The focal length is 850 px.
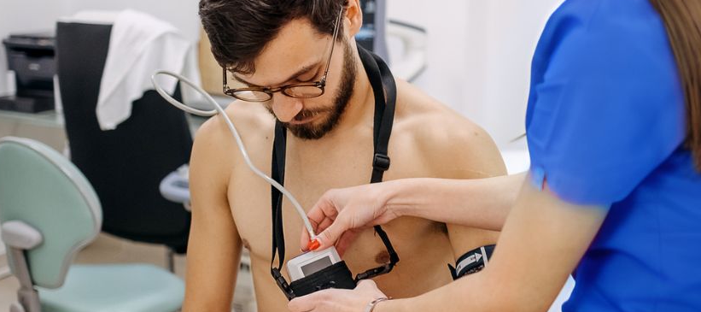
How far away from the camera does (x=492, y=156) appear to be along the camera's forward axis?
126 centimetres

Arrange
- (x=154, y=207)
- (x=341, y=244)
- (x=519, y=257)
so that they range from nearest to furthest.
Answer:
(x=519, y=257) < (x=341, y=244) < (x=154, y=207)

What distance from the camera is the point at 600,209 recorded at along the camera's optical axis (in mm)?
722

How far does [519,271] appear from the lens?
745 millimetres

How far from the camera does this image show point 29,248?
2056 mm

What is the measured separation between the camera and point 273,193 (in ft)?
4.14

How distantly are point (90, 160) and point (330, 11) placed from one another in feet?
5.91

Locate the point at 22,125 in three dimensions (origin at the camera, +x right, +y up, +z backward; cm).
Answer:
(-148, 14, -403)

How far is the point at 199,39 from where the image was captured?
372 cm

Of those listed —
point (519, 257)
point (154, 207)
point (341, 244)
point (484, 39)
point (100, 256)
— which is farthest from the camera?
point (100, 256)

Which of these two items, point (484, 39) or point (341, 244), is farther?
point (484, 39)

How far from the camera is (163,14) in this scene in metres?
3.93

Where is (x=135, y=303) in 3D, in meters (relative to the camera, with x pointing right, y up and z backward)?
(-0.53, -0.37, -2.17)

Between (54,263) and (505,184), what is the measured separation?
1.33 m

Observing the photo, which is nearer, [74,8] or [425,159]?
[425,159]

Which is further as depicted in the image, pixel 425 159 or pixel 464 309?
pixel 425 159

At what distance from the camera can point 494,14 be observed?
133 inches

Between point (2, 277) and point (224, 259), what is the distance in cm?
267

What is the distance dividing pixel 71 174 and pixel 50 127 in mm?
2223

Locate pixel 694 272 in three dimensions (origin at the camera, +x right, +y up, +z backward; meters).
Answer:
(0.31, -0.11, -0.75)

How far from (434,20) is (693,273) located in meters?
2.46

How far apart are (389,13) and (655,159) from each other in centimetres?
256

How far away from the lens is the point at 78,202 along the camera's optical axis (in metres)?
1.97
